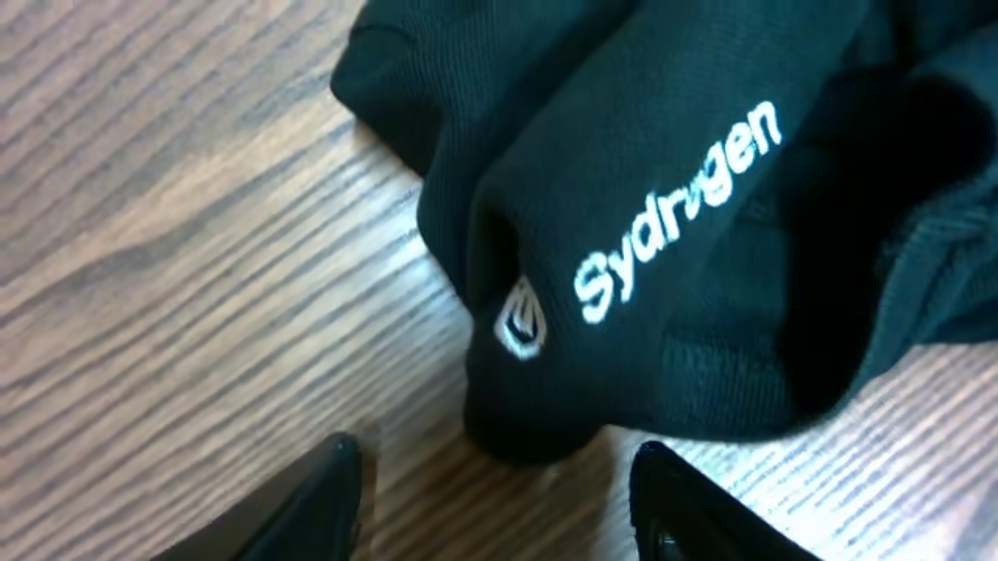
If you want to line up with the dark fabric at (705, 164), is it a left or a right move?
Right

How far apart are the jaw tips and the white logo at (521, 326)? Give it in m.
About 0.041 metres

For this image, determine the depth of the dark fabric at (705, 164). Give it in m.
About 0.073 metres

